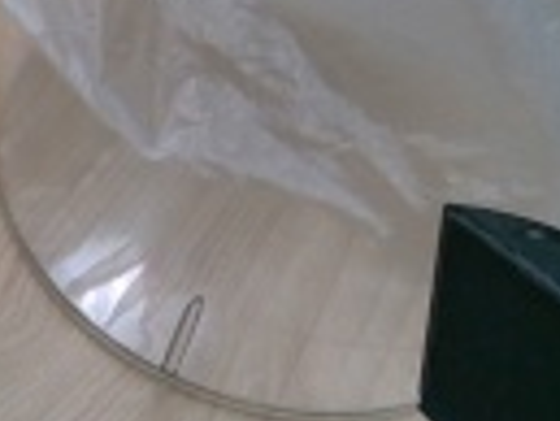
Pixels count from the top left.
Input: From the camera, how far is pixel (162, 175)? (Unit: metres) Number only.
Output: 0.23
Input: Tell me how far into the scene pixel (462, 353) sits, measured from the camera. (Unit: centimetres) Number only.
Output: 10
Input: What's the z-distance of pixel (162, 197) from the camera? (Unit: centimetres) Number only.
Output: 23
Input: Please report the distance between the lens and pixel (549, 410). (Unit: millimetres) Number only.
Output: 89
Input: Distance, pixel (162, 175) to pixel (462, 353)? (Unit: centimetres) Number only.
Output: 14
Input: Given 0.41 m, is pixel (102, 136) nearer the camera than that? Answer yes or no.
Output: yes
